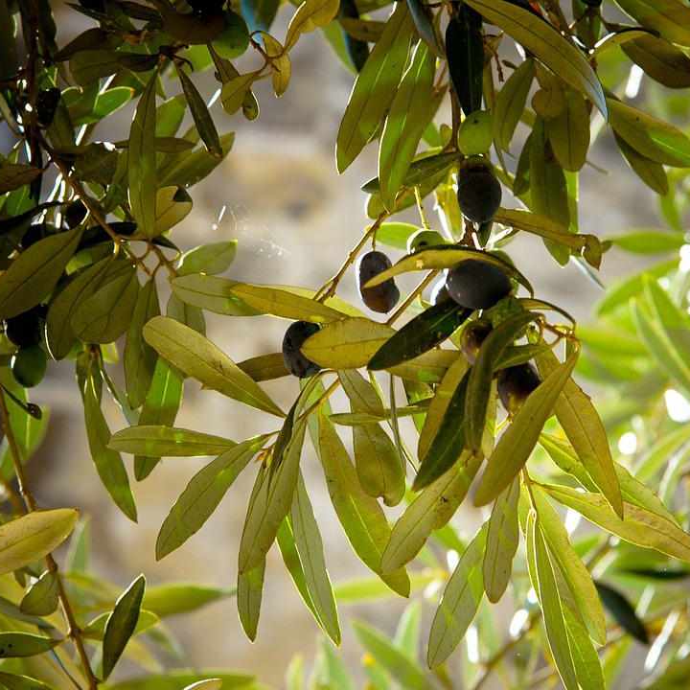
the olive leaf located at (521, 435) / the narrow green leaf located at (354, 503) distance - 8 centimeters
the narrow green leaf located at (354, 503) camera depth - 46 centimeters
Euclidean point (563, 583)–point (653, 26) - 18 centimeters
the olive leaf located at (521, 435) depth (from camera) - 40 centimeters
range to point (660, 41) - 46 centimeters
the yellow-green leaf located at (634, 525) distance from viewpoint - 44 centimeters
